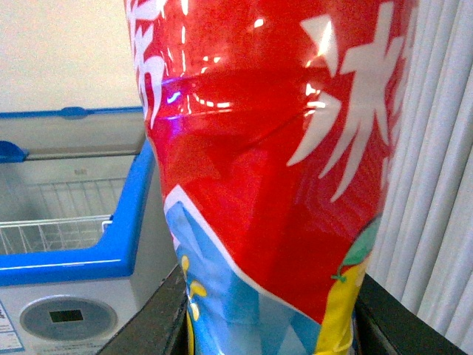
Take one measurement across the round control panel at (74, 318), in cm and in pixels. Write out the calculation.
Physical size ≈ 11.8 cm
Opposite edges: (20, 318), (116, 318)
Size in pixels = 116 − 20 = 96 px
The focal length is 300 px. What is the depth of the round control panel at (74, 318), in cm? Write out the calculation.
Depth = focal length × physical size ÷ size in pixels = 300 × 11.8 ÷ 96 = 36.9 cm
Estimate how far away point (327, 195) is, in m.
0.058
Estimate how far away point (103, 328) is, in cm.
39.2
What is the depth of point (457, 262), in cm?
37.8
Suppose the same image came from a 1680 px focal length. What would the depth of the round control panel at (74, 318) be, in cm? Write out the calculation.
Depth = focal length × physical size ÷ size in pixels = 1680 × 11.8 ÷ 96 = 206.5 cm
